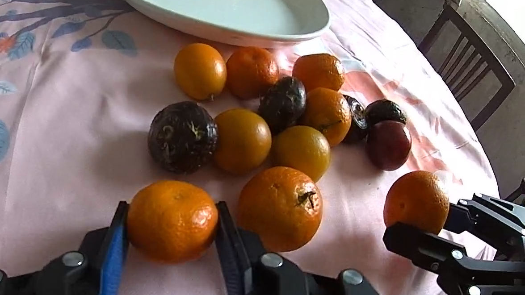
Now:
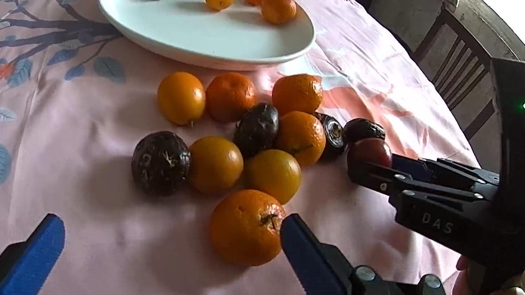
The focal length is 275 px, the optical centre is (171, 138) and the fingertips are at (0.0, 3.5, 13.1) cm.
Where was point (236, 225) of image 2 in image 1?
[271, 205]
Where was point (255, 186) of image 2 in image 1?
[285, 163]
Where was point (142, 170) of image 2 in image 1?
[162, 143]
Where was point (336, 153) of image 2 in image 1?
[360, 134]
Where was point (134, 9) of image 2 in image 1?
out of view
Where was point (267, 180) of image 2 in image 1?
[298, 157]
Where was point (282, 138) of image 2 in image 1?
[309, 114]
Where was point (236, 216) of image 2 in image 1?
[270, 195]
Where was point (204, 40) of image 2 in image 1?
[221, 14]
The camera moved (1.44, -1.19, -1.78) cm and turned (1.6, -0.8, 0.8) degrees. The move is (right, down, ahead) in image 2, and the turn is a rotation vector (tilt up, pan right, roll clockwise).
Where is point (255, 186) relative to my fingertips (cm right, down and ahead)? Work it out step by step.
In image 1: (285, 163)
Lens distortion: too large to triangulate
Depth ≈ 16.0 cm
Right of the camera ≈ 5.2 cm
Down from the camera ≈ 2.9 cm
Offset = (right, down, depth) - fingertips = (5.2, 2.9, 16.0) - (0.0, 3.5, 13.1) = (5.2, -0.6, 2.9) cm
Is that point where the fingertips would close? no
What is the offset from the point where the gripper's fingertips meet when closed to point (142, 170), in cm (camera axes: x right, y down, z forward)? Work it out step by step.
In image 1: (162, 143)
Lens distortion: small
Corrected for the turn = (162, 143) rotated by (-1.6, 0.8, -0.8) degrees = (166, 151)
Disparity in x = 166 - 142 = 24 px
Pixels from centre = 166 - 171 = -5 px
Depth = (focal length × move right - pixels from centre × move ahead) / disparity = (275 × 1.44 - (-5) × (-1.78)) / 24 = (396 - 8.9) / 24 = 387.1 / 24 = 16.1 cm
Right of the camera = (x - centre x) × depth / focal length = (142 - 171) × 16.1 / 275 = -1.7 cm
Down from the camera = (y - centre y) × depth / focal length = (170 - 138) × 16.1 / 275 = 1.9 cm
Offset = (right, down, depth) - fingertips = (-1.7, 1.9, 16.1) - (0.0, 3.5, 13.1) = (-1.7, -1.6, 3.0) cm
Is that point where the fingertips would close? no
